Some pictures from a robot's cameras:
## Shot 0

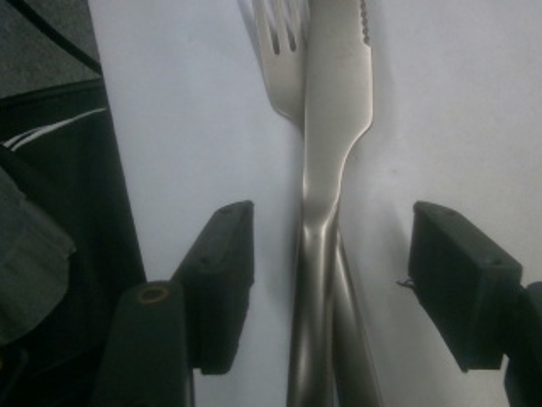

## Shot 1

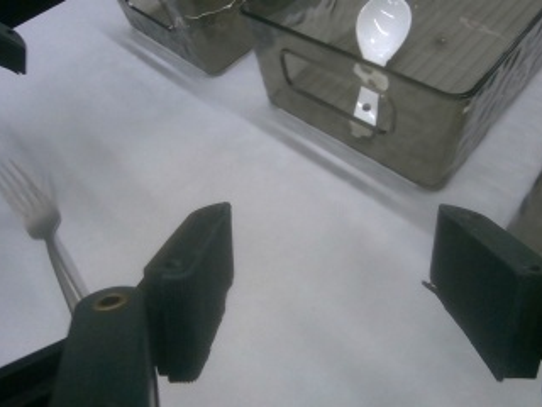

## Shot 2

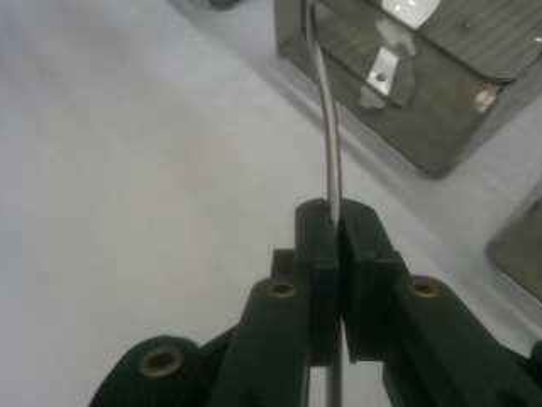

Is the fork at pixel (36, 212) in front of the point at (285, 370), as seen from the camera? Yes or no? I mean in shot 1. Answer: no
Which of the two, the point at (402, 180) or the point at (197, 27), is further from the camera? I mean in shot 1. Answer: point at (197, 27)
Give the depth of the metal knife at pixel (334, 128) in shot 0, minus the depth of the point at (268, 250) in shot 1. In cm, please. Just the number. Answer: -10.4
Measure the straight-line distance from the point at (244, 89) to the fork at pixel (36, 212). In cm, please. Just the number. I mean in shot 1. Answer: 18.1
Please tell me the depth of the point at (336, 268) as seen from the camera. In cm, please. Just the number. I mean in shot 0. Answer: 10.0
